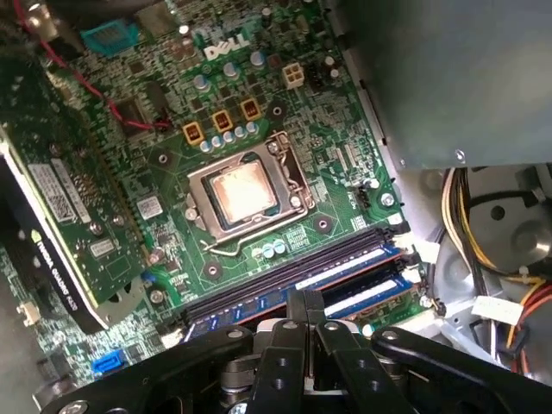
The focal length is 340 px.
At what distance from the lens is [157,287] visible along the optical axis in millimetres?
214

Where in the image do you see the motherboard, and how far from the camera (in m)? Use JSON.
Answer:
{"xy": [259, 103], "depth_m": 0.205}

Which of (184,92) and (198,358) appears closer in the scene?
(198,358)

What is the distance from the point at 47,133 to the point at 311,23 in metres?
0.156

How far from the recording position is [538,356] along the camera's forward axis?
0.220 metres

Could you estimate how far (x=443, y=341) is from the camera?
0.229 m

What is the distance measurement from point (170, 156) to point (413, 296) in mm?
179

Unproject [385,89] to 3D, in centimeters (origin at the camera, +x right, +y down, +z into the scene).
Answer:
(6.1, -6.9, 19.2)

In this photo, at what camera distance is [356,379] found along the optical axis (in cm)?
8.4

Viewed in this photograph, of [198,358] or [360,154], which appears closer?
[198,358]

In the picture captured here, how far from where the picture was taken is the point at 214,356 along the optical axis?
103mm

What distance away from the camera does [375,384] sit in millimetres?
82

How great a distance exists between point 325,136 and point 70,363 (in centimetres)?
21.6

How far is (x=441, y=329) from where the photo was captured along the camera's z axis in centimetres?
22.2

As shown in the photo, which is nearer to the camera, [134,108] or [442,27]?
[442,27]

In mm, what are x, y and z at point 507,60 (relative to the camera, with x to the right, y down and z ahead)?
(71, -46, 104)

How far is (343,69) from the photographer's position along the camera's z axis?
0.679 ft

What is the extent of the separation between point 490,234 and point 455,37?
157 mm
